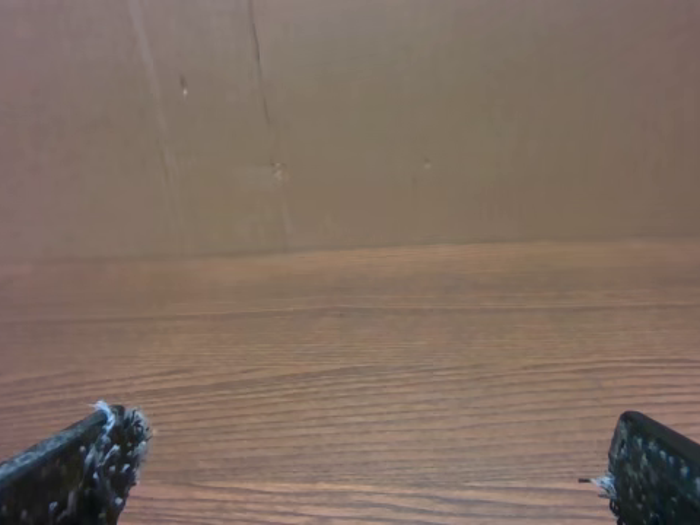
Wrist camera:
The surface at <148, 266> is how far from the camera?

about 66 cm

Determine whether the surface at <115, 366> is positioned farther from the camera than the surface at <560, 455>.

yes

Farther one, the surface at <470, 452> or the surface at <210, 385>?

the surface at <210, 385>

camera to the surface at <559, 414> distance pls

about 33 cm

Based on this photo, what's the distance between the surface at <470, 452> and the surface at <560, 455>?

about 6 cm

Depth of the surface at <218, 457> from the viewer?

about 34 cm

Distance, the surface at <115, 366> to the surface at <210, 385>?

about 11 cm

